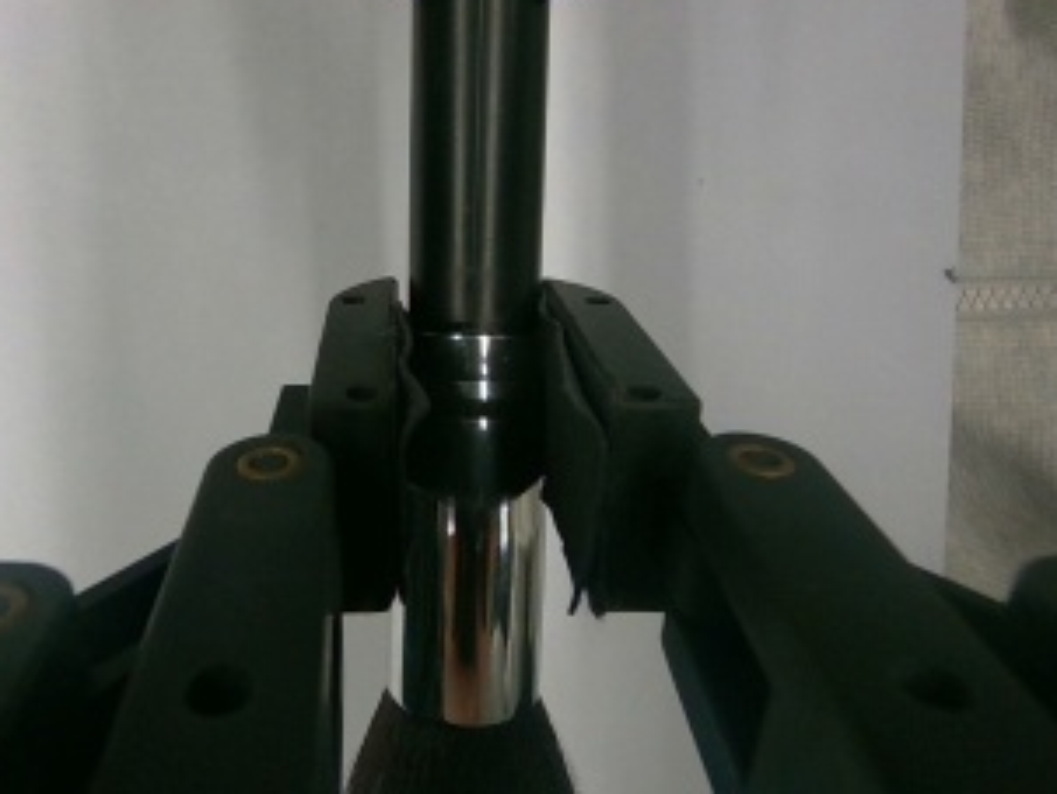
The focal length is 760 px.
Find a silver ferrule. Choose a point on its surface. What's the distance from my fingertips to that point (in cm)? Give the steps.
Where the fingertips would meet: pixel (484, 388), depth ~ 11.2 cm
Silver ferrule: pixel (463, 676), depth ~ 8.8 cm
Forward = object depth - fingertip depth = 8.8 - 11.2 = -2.4 cm
Right of the fingertips ~ -0.4 cm
Down from the fingertips ~ 3.3 cm
Total distance = sqrt(forward**2 + right**2 + down**2) = sqrt((-2.4)**2 + (-0.4)**2 + 3.3**2) = 4.1 cm
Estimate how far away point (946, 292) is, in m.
0.174
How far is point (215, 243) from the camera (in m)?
0.181
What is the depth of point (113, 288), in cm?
18.3
